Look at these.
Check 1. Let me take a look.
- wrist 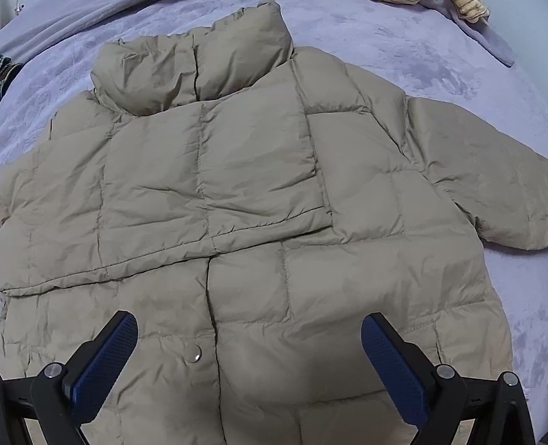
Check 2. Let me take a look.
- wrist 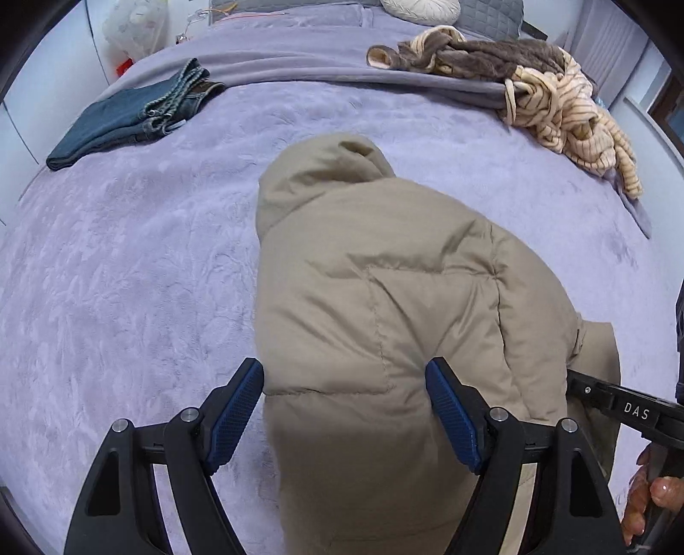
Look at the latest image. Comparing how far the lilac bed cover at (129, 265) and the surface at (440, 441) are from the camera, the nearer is the surface at (440, 441).
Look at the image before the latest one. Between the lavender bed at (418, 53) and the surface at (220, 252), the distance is 406 mm.
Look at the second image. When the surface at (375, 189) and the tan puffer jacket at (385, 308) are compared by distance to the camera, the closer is the tan puffer jacket at (385, 308).
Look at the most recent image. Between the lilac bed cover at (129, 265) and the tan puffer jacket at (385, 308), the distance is 246 mm.
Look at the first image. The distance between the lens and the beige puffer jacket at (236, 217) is 204 mm.
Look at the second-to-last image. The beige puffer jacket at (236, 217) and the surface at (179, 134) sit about 94 mm from each other.
